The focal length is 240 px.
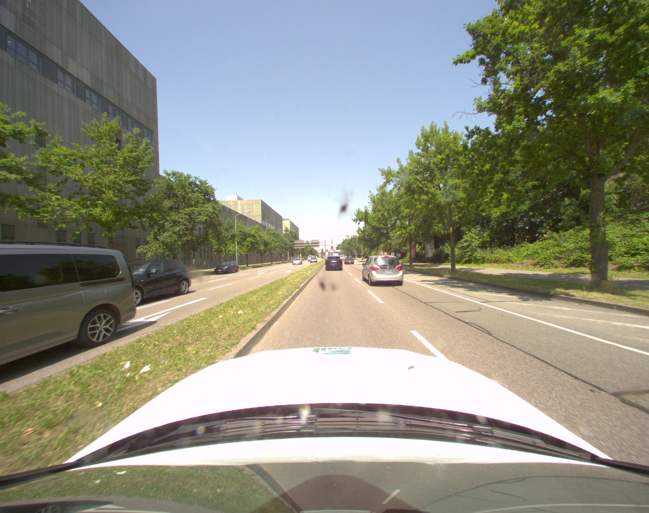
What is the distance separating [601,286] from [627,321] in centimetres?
381

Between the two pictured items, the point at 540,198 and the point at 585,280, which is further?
the point at 540,198

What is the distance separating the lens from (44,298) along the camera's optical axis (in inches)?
139

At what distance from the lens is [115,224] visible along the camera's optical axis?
18528 mm

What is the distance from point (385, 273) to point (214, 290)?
28.5ft

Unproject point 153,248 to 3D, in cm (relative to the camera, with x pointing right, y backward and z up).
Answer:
(-1851, -2557, 65)

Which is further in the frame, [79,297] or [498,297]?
[498,297]

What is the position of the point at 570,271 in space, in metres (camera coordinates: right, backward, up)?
(14.27, -14.35, -0.93)

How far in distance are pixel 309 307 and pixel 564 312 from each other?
6745 mm

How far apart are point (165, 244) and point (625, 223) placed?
3634 cm

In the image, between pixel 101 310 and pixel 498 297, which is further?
pixel 498 297

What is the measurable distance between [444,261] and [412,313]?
1135 inches

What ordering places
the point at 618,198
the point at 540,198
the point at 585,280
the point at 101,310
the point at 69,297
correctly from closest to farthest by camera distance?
the point at 69,297, the point at 101,310, the point at 585,280, the point at 618,198, the point at 540,198

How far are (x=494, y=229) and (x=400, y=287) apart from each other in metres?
19.0

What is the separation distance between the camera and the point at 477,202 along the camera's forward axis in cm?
1486

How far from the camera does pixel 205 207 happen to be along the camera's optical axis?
26.1 m

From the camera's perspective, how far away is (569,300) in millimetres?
7845

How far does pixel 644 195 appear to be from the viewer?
48.4 feet

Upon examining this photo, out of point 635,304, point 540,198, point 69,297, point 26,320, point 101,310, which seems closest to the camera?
point 26,320

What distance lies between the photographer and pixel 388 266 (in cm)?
1177

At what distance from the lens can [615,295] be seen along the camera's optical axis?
7.46 meters

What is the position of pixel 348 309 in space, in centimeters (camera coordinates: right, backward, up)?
(55, -700, -155)

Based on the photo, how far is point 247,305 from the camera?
6610 mm
